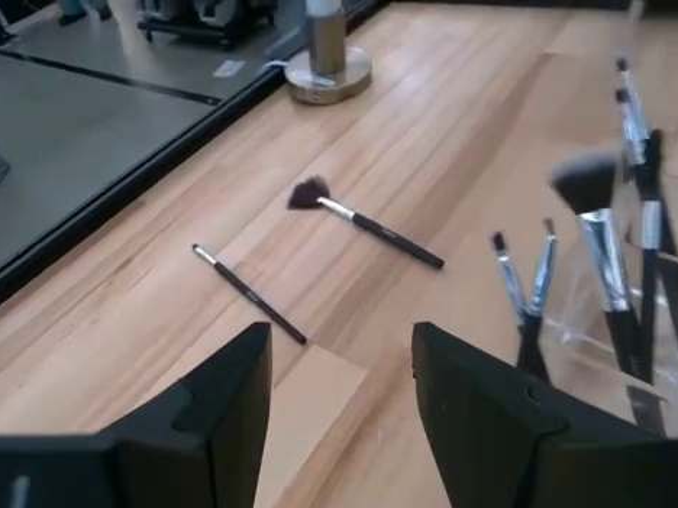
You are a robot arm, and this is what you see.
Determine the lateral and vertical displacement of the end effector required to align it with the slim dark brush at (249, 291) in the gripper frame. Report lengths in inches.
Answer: Left: 1.9 inches, down: 3.1 inches.
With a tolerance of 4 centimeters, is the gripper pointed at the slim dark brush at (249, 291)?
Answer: No.
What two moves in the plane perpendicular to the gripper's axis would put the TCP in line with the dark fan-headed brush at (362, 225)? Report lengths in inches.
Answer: Right: 1.5 inches, down: 1.6 inches.
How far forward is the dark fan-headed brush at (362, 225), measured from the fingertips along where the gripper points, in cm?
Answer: 25.6 centimeters.
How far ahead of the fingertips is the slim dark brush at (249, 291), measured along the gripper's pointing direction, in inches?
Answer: 8.6 inches.
